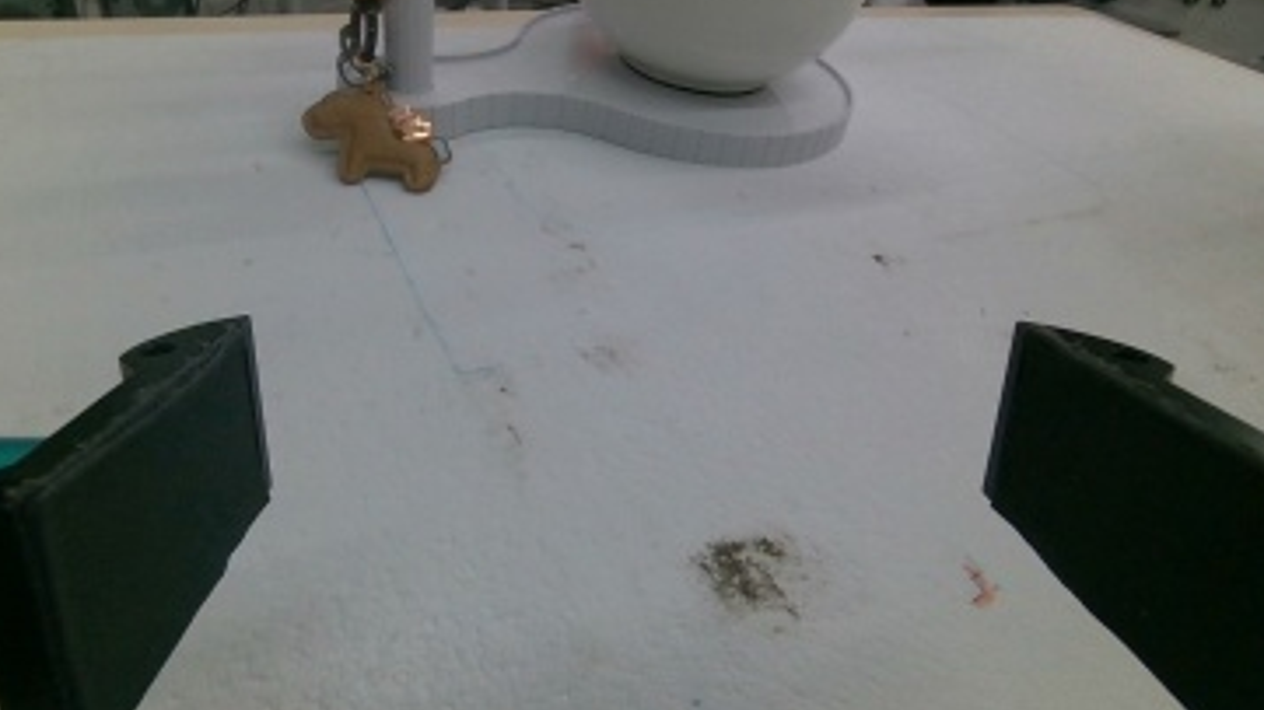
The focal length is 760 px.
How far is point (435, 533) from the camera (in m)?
0.168
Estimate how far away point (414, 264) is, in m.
0.244
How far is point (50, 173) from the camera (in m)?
0.259
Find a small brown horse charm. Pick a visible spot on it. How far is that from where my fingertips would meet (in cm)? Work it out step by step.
Where the fingertips would meet: pixel (614, 358), depth ≈ 11.4 cm
Small brown horse charm: pixel (383, 134), depth ≈ 28.3 cm
Forward = object depth - fingertip depth = 28.3 - 11.4 = 16.9 cm
Right of the fingertips ≈ -7.2 cm
Down from the fingertips ≈ -7.2 cm
Distance = sqrt(forward^2 + right^2 + down^2) = sqrt(16.9^2 + (-7.2)^2 + (-7.2)^2) = 19.7 cm
